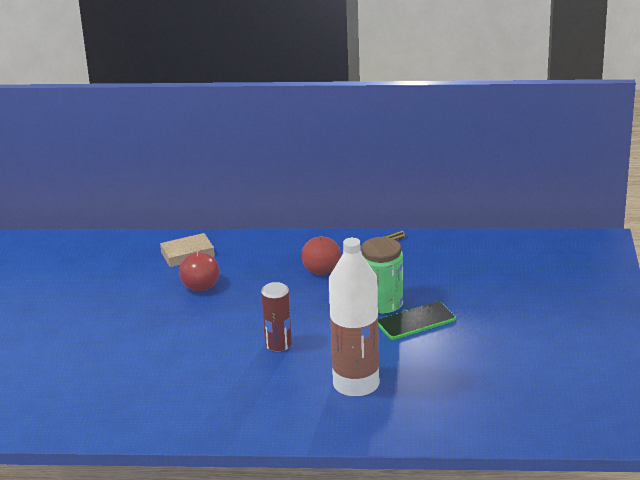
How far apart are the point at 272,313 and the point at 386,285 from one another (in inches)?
10.03

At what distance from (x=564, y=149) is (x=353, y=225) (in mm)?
524

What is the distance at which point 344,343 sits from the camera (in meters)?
2.62

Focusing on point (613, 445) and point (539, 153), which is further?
point (539, 153)

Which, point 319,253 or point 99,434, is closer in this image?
point 99,434

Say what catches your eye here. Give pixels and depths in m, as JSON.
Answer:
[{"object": "jar", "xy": [386, 271], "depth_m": 2.850}, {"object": "box", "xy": [185, 248], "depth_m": 3.112}]

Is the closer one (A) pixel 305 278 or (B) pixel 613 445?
(B) pixel 613 445

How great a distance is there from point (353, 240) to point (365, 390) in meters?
0.30

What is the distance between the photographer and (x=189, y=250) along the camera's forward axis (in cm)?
310.4

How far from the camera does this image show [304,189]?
3.34 meters

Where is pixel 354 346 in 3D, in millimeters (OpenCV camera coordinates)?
(63, 195, 2619)

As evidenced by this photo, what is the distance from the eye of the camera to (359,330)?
260.2 cm

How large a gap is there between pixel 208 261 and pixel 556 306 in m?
0.72

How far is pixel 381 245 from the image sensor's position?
287.3cm

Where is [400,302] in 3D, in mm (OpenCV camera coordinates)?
(164, 127, 2911)

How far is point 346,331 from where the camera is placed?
102.56 inches

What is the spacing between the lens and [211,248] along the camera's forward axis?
311.2cm

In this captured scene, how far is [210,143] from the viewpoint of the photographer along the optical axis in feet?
10.81
